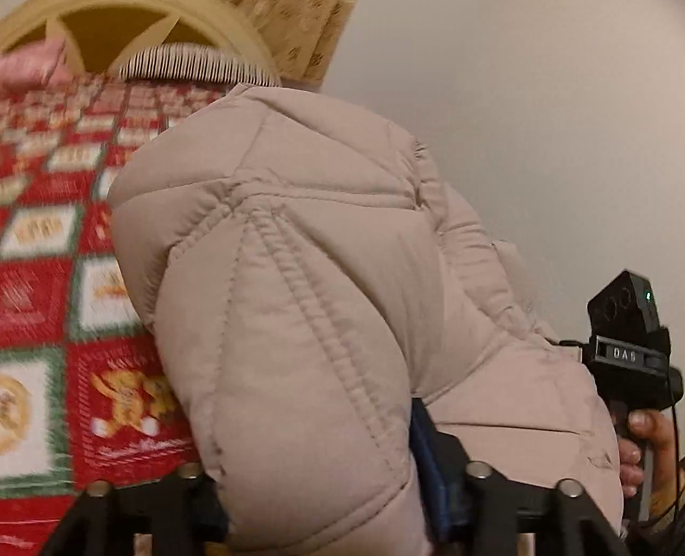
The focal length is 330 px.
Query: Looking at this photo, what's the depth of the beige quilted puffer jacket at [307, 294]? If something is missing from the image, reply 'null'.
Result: Roughly 0.082 meters from the viewpoint.
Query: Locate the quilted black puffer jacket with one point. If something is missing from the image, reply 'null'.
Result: null
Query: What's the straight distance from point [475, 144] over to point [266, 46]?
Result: They're about 1.120 meters apart.
